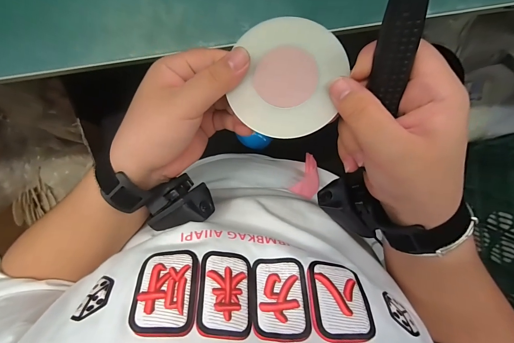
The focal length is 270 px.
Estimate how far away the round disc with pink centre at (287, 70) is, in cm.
19.7
